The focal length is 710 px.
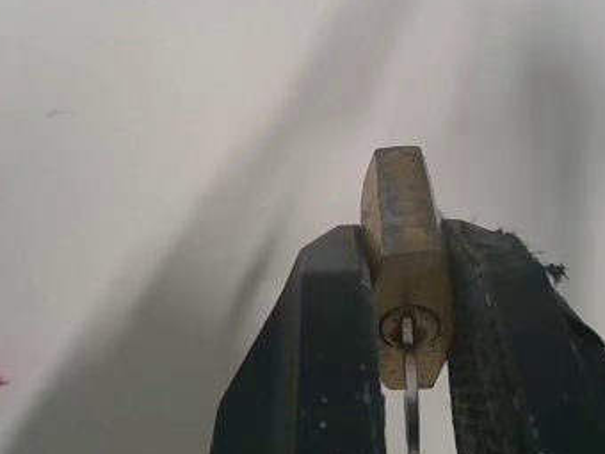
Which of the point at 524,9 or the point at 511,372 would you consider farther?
the point at 524,9

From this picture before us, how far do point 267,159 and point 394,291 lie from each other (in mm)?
92

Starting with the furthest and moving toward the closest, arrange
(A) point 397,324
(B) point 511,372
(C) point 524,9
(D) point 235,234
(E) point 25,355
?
(C) point 524,9 > (D) point 235,234 > (E) point 25,355 > (A) point 397,324 > (B) point 511,372

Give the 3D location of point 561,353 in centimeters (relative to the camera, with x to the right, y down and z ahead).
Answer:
(2.5, 1.2, 6.8)

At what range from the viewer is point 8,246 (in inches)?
5.05

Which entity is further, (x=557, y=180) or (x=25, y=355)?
(x=557, y=180)

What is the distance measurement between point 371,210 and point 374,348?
1.25 inches

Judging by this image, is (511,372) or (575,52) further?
(575,52)

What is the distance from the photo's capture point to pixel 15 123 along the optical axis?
0.14 metres

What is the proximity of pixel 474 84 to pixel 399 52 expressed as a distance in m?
0.04

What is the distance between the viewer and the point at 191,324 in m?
0.14

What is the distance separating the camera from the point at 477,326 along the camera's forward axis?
0.256 feet

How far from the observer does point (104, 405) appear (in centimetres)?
12.5

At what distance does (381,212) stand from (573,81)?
23.9 centimetres

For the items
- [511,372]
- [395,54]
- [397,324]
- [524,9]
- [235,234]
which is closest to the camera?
[511,372]

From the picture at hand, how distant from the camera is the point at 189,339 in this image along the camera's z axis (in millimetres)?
140

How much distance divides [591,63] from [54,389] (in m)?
0.28

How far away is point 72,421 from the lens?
121 millimetres

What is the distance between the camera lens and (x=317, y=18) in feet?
0.70

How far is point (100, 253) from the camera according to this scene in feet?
0.45

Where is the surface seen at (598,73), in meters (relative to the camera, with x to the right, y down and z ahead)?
(0.138, -0.071, 0.316)

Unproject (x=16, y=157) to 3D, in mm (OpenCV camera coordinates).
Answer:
(-54, -13, 137)

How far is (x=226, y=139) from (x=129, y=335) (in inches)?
2.24
